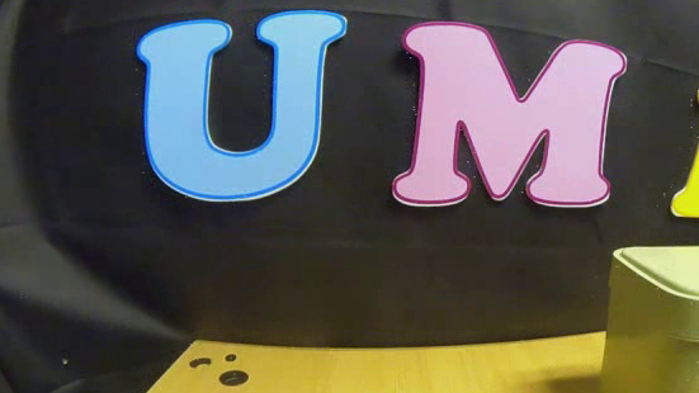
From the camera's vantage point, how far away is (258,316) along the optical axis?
0.662 metres

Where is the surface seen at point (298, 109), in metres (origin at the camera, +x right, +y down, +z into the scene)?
(-0.076, -0.135, 0.554)

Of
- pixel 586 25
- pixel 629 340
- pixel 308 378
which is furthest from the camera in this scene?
pixel 308 378

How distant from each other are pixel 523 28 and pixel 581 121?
0.185 metres

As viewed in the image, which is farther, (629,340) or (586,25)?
(586,25)

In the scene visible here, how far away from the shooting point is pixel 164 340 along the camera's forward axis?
0.695m

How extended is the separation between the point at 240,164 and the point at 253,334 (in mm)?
332

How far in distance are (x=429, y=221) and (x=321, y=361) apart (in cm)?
34.5

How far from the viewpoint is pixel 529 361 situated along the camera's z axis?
581mm

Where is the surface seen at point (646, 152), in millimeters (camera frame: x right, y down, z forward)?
(473, -95, 529)

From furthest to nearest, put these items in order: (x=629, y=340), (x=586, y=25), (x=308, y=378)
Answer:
(x=308, y=378)
(x=586, y=25)
(x=629, y=340)

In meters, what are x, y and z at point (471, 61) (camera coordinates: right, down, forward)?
(0.159, -0.221, 0.530)

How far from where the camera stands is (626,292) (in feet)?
1.182

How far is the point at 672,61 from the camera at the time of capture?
0.490m

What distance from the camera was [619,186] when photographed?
0.547 metres

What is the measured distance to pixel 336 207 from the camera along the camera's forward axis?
0.601m

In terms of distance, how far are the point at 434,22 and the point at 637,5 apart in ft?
1.125

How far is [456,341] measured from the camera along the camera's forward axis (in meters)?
0.643

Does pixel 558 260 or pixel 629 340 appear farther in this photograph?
pixel 558 260

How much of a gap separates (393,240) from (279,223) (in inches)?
6.95

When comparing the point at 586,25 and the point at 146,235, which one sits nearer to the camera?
the point at 586,25

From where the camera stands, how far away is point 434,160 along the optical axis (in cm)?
56.8

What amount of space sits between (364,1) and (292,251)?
428 mm
